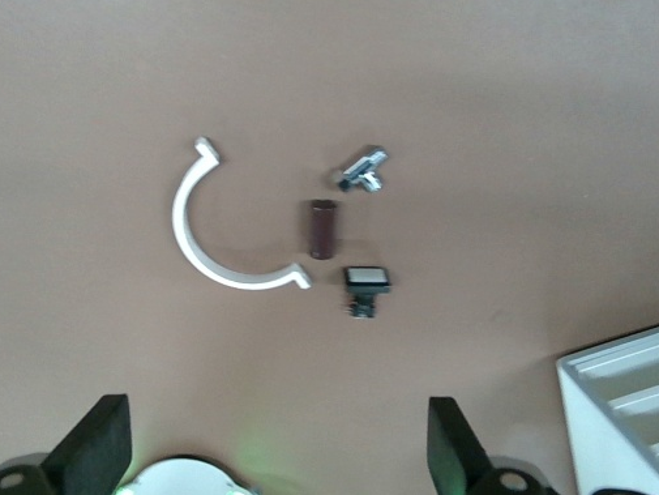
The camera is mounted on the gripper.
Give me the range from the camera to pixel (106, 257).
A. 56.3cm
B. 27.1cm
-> A.
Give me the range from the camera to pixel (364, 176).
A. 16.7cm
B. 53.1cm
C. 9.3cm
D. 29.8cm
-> B.
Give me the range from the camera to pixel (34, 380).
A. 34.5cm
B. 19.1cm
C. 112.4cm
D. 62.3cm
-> D.
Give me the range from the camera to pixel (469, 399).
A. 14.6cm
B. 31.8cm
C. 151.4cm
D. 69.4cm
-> D.
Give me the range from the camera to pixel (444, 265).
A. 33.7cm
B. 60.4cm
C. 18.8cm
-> B.
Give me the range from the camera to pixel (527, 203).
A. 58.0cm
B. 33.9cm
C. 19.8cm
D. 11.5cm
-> A.
